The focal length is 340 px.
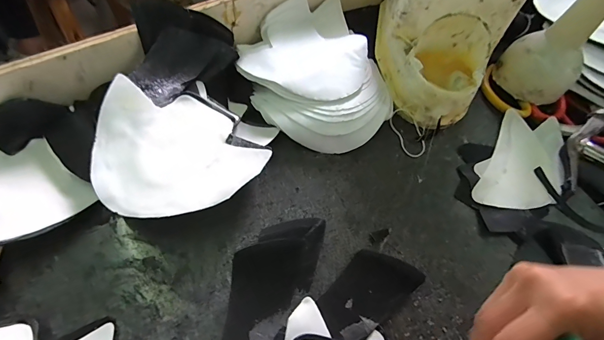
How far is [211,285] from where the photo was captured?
31.1 centimetres

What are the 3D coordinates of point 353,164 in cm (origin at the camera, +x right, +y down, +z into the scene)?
(5.9, -0.7, 39.0)

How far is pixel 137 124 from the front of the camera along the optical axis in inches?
13.28

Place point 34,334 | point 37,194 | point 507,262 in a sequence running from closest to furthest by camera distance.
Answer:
point 34,334 → point 37,194 → point 507,262

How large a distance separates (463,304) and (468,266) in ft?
0.128

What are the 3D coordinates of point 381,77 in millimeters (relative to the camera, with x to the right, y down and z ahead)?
(106, -125, 456)

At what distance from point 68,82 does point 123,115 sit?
0.082 meters

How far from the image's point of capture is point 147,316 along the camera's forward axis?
29.3 cm

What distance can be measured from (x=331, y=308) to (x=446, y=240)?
0.147 metres

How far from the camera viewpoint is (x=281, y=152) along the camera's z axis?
0.382 meters

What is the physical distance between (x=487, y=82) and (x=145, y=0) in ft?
1.460

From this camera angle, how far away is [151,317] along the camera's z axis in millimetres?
294

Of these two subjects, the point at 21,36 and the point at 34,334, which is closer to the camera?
the point at 34,334

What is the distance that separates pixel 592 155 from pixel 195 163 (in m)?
0.450

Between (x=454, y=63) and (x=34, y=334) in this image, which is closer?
(x=34, y=334)

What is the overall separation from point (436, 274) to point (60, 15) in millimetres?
1133

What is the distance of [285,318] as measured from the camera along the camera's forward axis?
28.1cm

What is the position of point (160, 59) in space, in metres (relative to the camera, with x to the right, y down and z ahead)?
(-0.162, -0.127, 0.374)

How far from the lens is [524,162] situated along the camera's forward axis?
414 millimetres

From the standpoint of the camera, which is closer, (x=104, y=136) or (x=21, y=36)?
(x=104, y=136)

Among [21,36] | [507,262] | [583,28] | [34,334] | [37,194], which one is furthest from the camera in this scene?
[21,36]

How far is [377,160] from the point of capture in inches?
15.59

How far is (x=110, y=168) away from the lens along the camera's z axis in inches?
12.20
